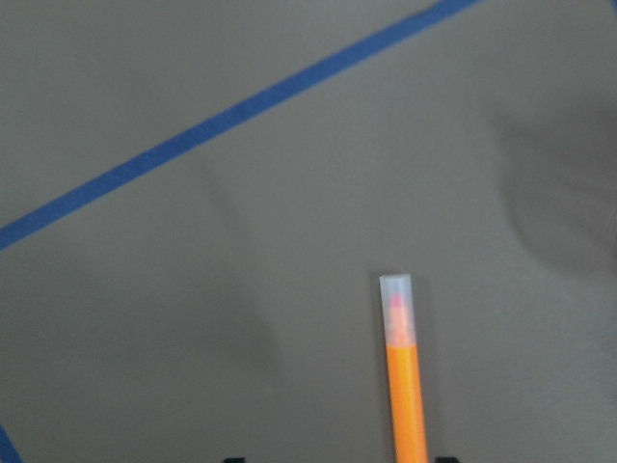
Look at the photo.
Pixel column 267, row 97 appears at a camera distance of 23.4 cm.
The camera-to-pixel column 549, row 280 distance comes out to 24.0 cm.
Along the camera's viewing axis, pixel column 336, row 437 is 24.5 cm out.
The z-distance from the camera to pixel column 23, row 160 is 23.4 cm.
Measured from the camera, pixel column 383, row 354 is 24.1 cm away.
